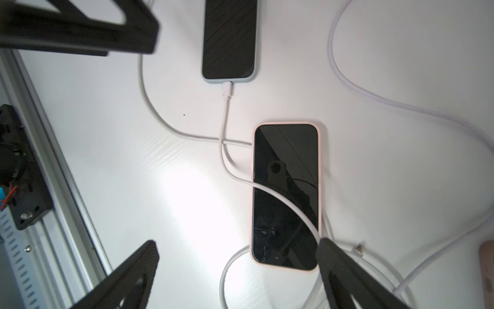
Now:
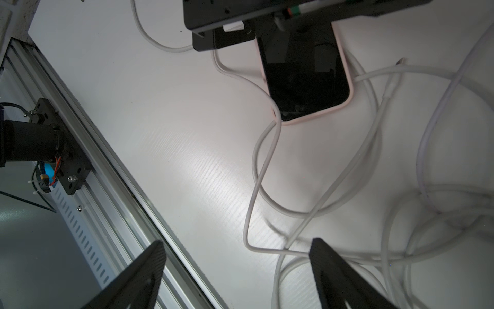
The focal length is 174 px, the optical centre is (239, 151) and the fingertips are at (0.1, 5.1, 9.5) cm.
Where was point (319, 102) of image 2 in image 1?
[291, 260]
